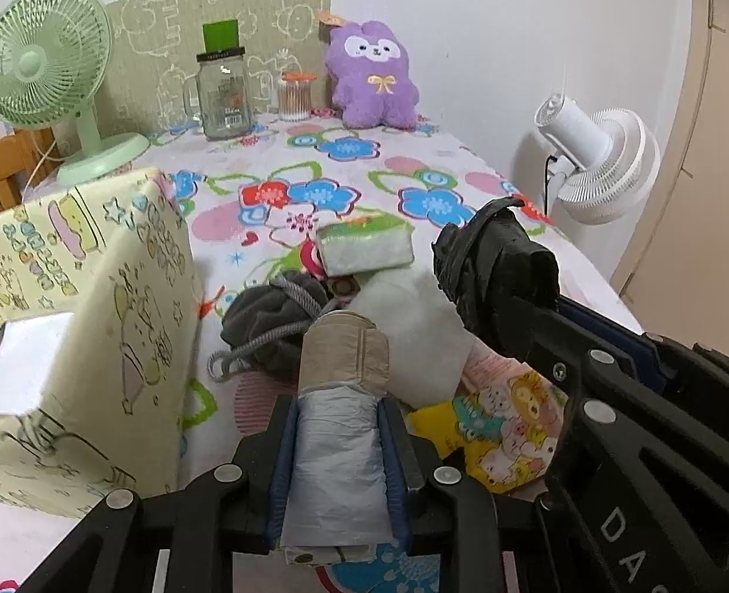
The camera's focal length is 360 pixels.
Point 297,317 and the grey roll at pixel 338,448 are 3.5 in apart.
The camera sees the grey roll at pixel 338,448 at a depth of 4.1 in.
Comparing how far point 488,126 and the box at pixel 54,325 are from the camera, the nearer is the box at pixel 54,325.
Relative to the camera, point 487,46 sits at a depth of 23.0 in.
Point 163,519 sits 2.3 in from the camera.
